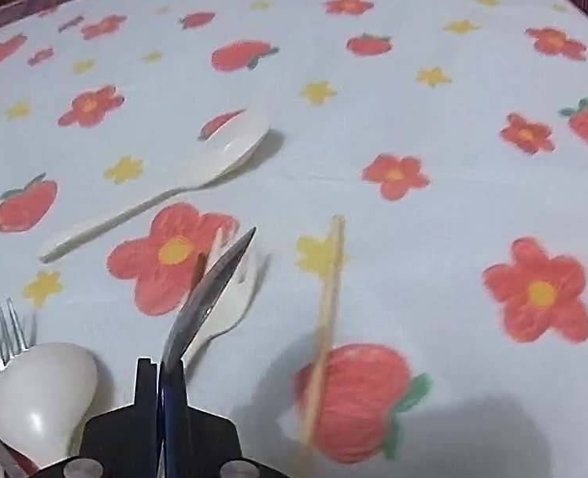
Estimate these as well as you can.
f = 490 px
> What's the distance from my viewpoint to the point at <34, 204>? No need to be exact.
about 28 cm
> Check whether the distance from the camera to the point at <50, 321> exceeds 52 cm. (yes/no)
no
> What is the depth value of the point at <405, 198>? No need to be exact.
about 25 cm
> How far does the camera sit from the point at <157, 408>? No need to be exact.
about 10 cm
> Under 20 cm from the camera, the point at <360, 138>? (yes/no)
no
